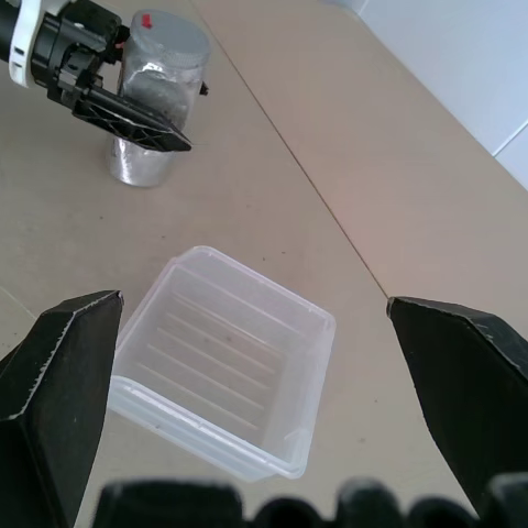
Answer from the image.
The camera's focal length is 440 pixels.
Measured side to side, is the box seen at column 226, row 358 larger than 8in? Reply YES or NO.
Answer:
NO.
